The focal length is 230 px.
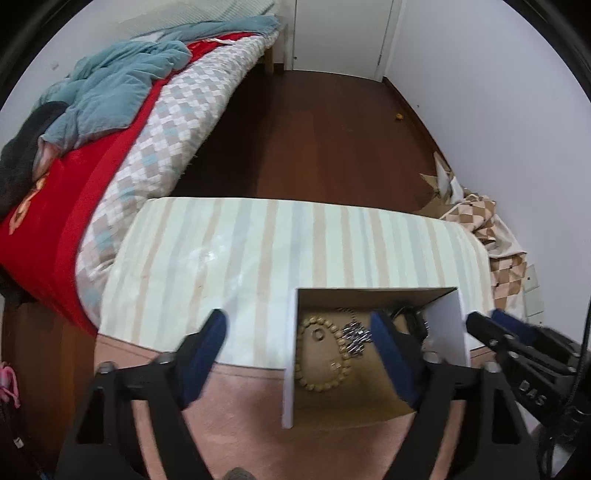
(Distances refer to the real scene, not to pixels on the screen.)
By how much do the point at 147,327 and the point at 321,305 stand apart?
8.48 inches

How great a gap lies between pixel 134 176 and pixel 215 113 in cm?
29.9

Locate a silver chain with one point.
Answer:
(354, 332)

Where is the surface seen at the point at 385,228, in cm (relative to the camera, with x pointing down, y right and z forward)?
(-3.1, 12.7, 30.7)

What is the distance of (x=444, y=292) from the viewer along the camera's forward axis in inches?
8.14

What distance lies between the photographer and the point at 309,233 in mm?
296

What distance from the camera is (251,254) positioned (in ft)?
0.91

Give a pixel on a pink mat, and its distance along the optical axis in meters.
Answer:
(229, 413), 0.191 meters

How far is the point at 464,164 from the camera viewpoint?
0.86 metres

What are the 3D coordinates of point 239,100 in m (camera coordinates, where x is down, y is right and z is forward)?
(-1.042, -0.404, 1.283)

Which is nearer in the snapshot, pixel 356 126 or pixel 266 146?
pixel 266 146

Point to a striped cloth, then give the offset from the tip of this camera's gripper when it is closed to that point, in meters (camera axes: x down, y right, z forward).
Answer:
(258, 251), offset (-0.033, -0.048, 0.150)

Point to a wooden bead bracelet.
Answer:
(325,384)

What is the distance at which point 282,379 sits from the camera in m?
0.21

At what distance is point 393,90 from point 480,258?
1946mm

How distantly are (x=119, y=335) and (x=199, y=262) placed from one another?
15.5 centimetres

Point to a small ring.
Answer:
(317, 334)

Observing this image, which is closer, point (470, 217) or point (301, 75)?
point (470, 217)

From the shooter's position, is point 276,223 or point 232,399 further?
point 276,223

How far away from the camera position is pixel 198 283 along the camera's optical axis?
0.840 ft

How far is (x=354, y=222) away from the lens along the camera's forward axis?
1.016 feet

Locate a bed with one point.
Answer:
(110,129)

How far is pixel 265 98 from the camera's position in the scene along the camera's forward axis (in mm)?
1307
